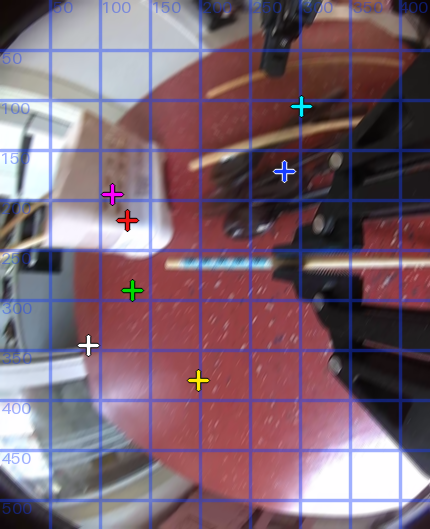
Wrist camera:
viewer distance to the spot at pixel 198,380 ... 0.185 meters
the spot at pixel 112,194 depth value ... 0.158 meters
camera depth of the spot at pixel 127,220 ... 0.172 meters
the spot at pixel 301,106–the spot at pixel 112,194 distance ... 0.196 meters
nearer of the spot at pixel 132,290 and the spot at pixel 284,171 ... the spot at pixel 284,171
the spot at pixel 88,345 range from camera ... 0.352 meters
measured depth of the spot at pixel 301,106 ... 0.142 meters
